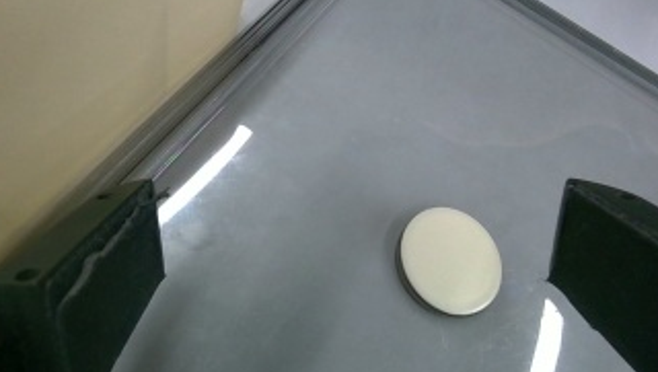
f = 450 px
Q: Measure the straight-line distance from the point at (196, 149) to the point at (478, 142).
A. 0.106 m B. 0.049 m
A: A
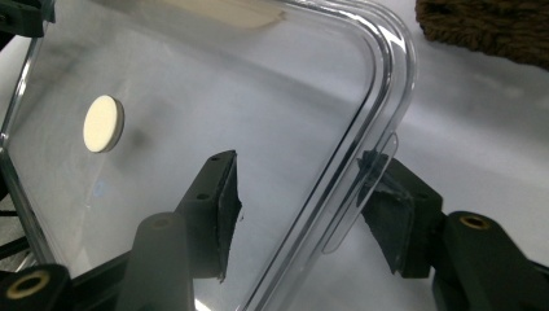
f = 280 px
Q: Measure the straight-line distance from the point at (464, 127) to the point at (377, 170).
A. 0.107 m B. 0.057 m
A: B
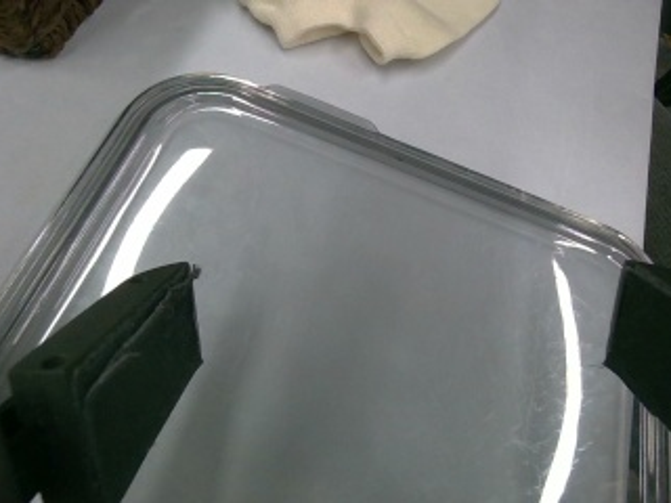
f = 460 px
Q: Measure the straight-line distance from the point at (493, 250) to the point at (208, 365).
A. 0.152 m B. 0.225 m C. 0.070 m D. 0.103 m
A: D
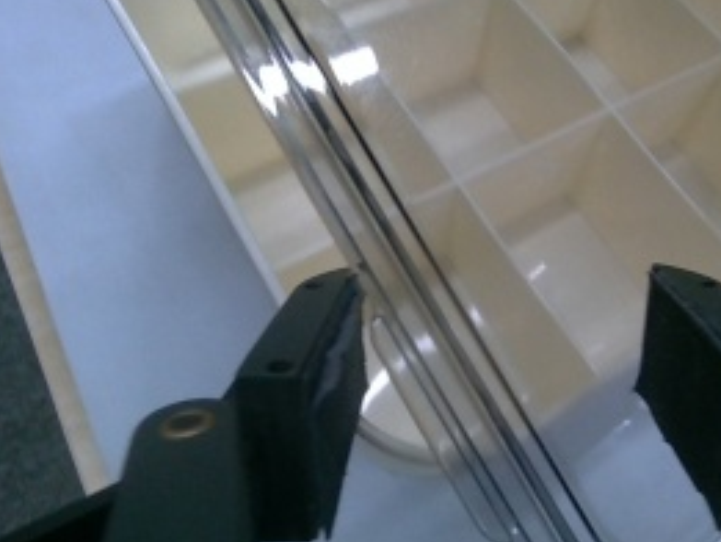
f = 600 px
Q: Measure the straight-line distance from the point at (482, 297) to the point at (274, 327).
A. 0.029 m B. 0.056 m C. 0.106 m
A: C
